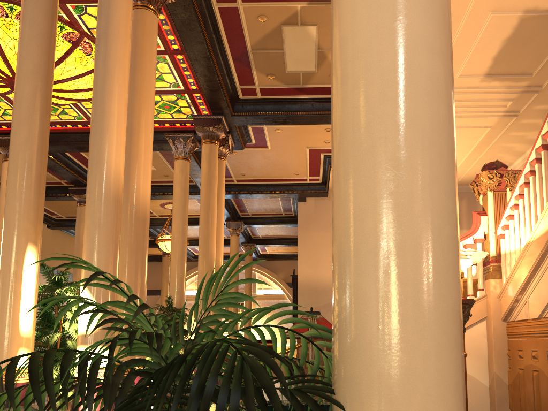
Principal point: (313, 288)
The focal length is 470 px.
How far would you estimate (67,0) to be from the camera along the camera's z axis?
6.81m

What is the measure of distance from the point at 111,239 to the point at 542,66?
8.49m

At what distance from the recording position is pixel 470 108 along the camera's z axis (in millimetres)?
10362

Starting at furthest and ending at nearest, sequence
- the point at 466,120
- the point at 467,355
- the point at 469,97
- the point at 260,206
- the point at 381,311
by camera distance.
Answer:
the point at 260,206
the point at 466,120
the point at 469,97
the point at 467,355
the point at 381,311

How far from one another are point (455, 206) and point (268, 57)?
8164 millimetres

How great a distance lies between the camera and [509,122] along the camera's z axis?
11.1 metres

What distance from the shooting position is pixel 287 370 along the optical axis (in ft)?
5.31

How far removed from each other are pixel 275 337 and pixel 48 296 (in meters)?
4.74

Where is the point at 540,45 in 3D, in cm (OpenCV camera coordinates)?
(400, -430, 823)

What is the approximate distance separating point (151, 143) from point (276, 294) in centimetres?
2090

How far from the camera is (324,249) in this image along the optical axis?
15563 mm

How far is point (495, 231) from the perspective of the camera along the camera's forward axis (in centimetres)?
547

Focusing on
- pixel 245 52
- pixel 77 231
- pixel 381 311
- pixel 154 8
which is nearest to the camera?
pixel 381 311

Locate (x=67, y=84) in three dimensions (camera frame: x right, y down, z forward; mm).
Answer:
(-4337, -3584, 8192)

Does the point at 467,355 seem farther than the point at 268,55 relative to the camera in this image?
No

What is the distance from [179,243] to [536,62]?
26.2 feet

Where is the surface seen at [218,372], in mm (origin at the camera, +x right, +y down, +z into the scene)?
(-193, 179, 989)

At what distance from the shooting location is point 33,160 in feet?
15.8

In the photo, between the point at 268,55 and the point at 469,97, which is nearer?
the point at 268,55

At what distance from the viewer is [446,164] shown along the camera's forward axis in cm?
121

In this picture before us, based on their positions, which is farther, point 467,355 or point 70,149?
point 70,149

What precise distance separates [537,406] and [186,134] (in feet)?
29.8

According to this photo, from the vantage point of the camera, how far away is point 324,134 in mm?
11375
